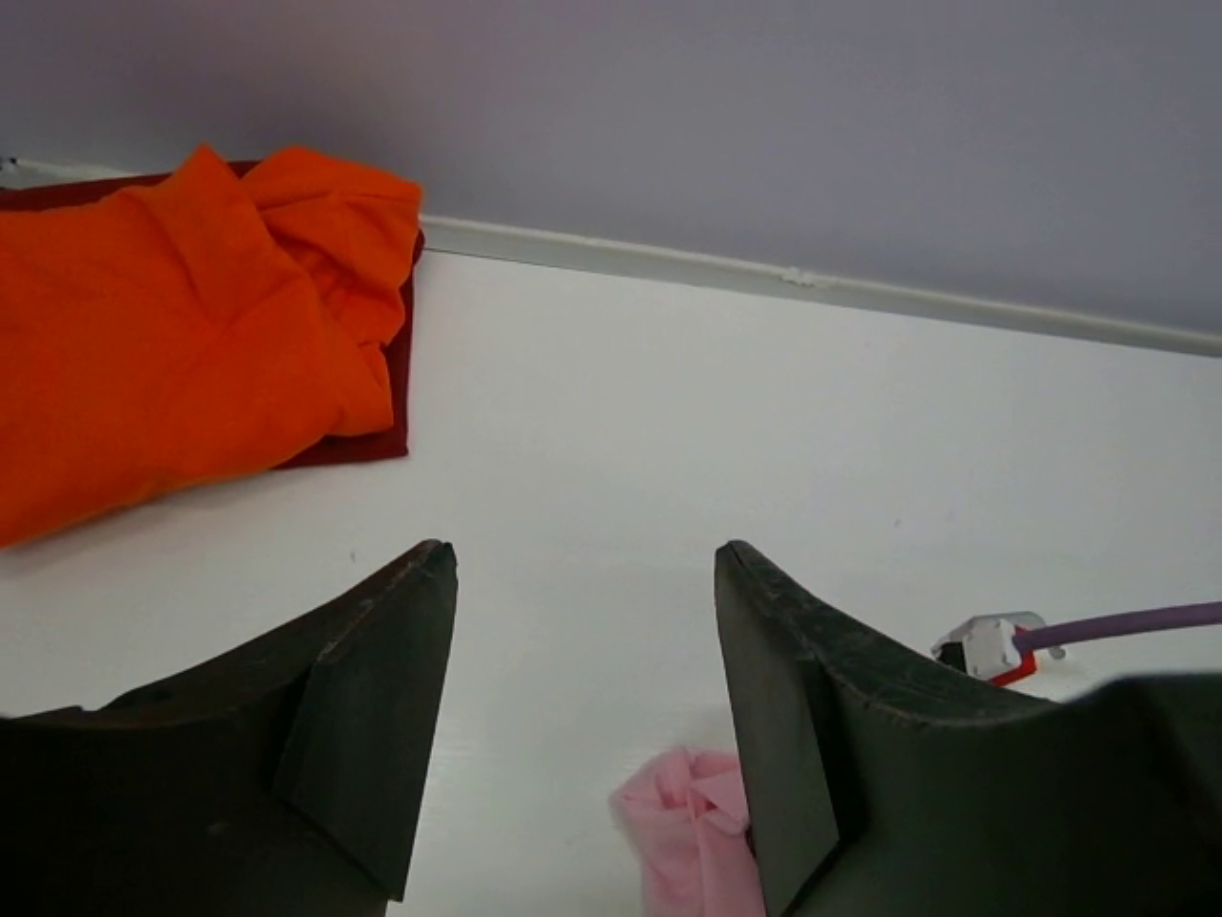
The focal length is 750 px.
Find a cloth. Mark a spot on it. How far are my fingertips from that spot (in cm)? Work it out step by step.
Where the fingertips would meet: at (587, 551), depth ≈ 14.9 cm
Cloth: at (197, 323), depth ≈ 43.5 cm
Forward = object depth - fingertip depth = 43.5 - 14.9 = 28.6 cm
Right of the fingertips ≈ -24.0 cm
Down from the fingertips ≈ -10.2 cm
Total distance = √(forward² + right² + down²) = √(28.6² + (-24.0)² + (-10.2)²) = 38.7 cm
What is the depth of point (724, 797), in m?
0.41
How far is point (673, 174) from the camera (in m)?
0.54
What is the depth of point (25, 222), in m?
0.41
